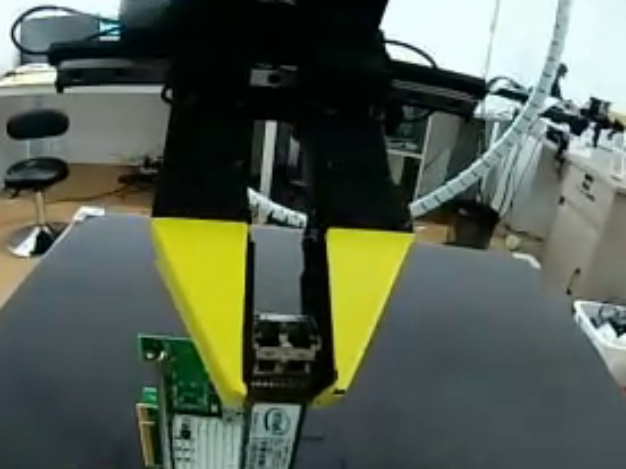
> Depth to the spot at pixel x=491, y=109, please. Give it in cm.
The camera is 241.9 cm from the spot at pixel x=491, y=109.
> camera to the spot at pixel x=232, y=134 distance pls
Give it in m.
That's 0.145 m.
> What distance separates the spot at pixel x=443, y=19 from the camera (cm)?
Around 269.9 cm.
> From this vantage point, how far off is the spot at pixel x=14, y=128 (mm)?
The depth is 1884 mm.
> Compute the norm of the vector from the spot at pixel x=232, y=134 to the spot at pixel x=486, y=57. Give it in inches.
~121.7 in
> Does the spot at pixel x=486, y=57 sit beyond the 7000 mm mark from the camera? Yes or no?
No.
